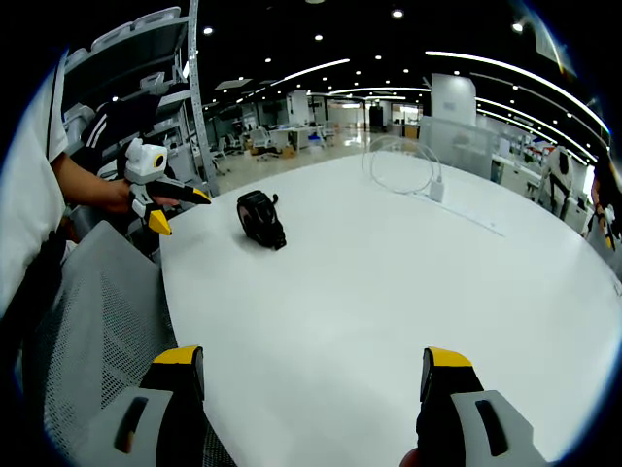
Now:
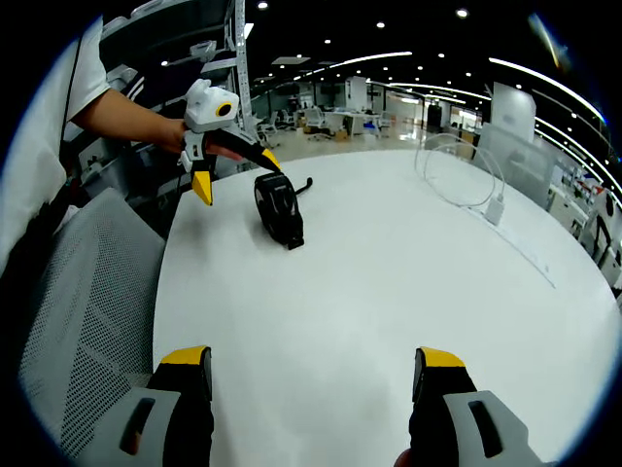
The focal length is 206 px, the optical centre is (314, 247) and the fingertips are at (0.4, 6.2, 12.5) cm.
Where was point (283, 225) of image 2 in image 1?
[267, 231]
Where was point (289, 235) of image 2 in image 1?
[273, 239]
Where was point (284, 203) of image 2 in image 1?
[267, 213]
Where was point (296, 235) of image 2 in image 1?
[279, 237]
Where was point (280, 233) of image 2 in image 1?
[266, 239]
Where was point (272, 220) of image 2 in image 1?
[258, 229]
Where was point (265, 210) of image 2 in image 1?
[250, 222]
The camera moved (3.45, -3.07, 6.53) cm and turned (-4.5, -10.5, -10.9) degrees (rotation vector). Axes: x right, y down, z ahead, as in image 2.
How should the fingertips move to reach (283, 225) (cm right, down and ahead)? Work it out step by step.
In image 1: (267, 231)
Lens distortion: small
With the camera's turn undone = (267, 231) rotated by (4.5, 10.5, 10.9) degrees = (310, 210)
Shift in x = 310 − 283 = 27 px
Pixels from centre = 310 − 314 = -4 px
Depth = (focal length × move right − pixels from centre × move ahead) ÷ shift = (206 × 3.45 − (-4) × 6.53) ÷ 27 = (710.7 − (-26.12)) ÷ 27 = 736.82 ÷ 27 = 27.3 cm
Right of the camera = (x − centre x) × depth ÷ focal length = (283 − 314) × 27.3 ÷ 206 = -4.1 cm
Down from the camera = (y − centre y) × depth ÷ focal length = (225 − 247) × 27.3 ÷ 206 = -2.9 cm
From the fingertips = (right, down, depth) − fingertips = (-4.1, -2.9, 27.3) − (0.4, 6.2, 12.5) = (-4.5, -9.1, 14.8) cm
Between the fingers? no
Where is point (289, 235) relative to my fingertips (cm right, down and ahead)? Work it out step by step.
In image 1: (273, 239)
Lens distortion: small
With the camera's turn undone = (273, 239) rotated by (4.5, 10.5, 10.9) degrees = (315, 219)
Shift in x = 315 − 289 = 26 px
Pixels from centre = 315 − 314 = 1 px
Depth = (focal length × move right − pixels from centre × move ahead) ÷ shift = (206 × 3.45 − 1 × 6.53) ÷ 26 = (710.7 − 6.53) ÷ 26 = 704.17 ÷ 26 = 27.1 cm
Right of the camera = (x − centre x) × depth ÷ focal length = (289 − 314) × 27.1 ÷ 206 = -3.3 cm
Down from the camera = (y − centre y) × depth ÷ focal length = (235 − 247) × 27.1 ÷ 206 = -1.6 cm
From the fingertips = (right, down, depth) − fingertips = (-3.3, -1.6, 27.1) − (0.4, 6.2, 12.5) = (-3.7, -7.8, 14.6) cm
Between the fingers? no
